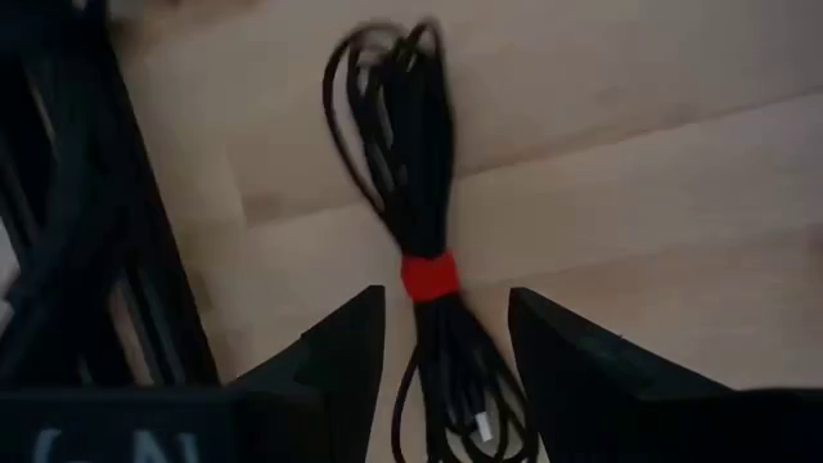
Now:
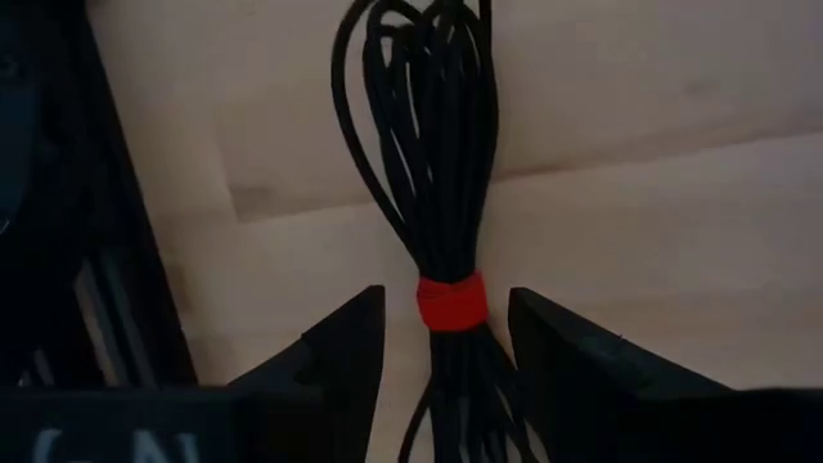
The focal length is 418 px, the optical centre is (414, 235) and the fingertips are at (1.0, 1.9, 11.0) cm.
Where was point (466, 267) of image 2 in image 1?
[439, 246]
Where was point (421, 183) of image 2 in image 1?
[397, 183]
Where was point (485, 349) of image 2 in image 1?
[458, 316]
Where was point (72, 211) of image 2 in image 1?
[111, 225]
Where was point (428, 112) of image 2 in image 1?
[399, 126]
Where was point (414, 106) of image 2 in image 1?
[389, 120]
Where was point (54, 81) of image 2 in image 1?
[94, 118]
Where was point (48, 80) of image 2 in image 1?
[90, 118]
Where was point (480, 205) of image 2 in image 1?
[446, 197]
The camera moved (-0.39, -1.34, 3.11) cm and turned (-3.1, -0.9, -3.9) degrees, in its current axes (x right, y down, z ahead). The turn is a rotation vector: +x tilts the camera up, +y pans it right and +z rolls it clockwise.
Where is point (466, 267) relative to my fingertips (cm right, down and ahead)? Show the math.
Same point in image 1: (439, 246)
Lens distortion: small
Without the rotation = (439, 246) rotated by (3.1, 0.9, 3.9) degrees = (446, 225)
Shift in y = 225 - 267 = -42 px
Pixels from centre = 225 - 235 = -10 px
Depth = (focal length * move down - pixels from centre * move ahead) / shift = (418 * (-1.34) - (-10) * 3.11) / (-42) = (-560.12 - (-31.1)) / (-42) = -529.02 / (-42) = 12.6 cm
Right of the camera = (x - centre x) * depth / focal length = (466 - 414) * 12.6 / 418 = 1.6 cm
Down from the camera = (y - centre y) * depth / focal length = (267 - 235) * 12.6 / 418 = 1.0 cm
Offset = (right, down, depth) - fingertips = (1.6, 1.0, 12.6) - (1.0, 1.9, 11.0) = (0.6, -0.9, 1.6) cm
Between the fingers? no
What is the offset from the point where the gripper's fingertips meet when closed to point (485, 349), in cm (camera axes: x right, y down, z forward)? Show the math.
Same point in image 1: (458, 316)
Lens distortion: small
Without the rotation = (458, 316) rotated by (3.1, 0.9, 3.9) degrees = (459, 296)
Shift in y = 296 - 349 = -53 px
Pixels from centre = 296 - 235 = 61 px
Depth = (focal length * move down - pixels from centre * move ahead) / shift = (418 * (-1.34) - 61 * 3.11) / (-53) = (-560.12 - 189.71) / (-53) = -749.83 / (-53) = 14.1 cm
Right of the camera = (x - centre x) * depth / focal length = (485 - 414) * 14.1 / 418 = 2.4 cm
Down from the camera = (y - centre y) * depth / focal length = (349 - 235) * 14.1 / 418 = 3.8 cm
Offset = (right, down, depth) - fingertips = (2.4, 3.8, 14.1) - (1.0, 1.9, 11.0) = (1.4, 1.9, 3.1) cm
Between the fingers? no
